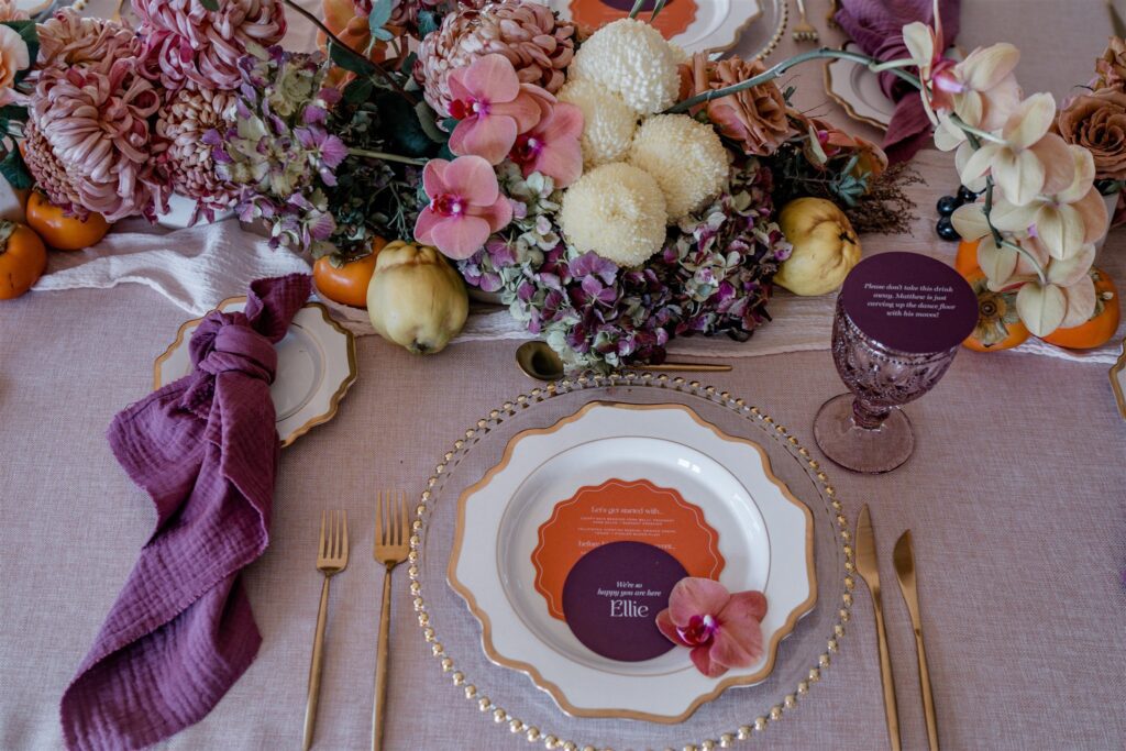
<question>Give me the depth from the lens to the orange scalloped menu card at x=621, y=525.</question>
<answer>about 0.770 metres</answer>
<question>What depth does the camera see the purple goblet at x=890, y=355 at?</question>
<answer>about 0.715 metres</answer>
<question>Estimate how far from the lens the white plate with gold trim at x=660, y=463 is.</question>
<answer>about 0.797 metres</answer>
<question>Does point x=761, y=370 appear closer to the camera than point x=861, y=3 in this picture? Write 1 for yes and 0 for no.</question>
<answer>1</answer>
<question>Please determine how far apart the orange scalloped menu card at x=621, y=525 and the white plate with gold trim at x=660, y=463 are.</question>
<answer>about 0.059 metres</answer>
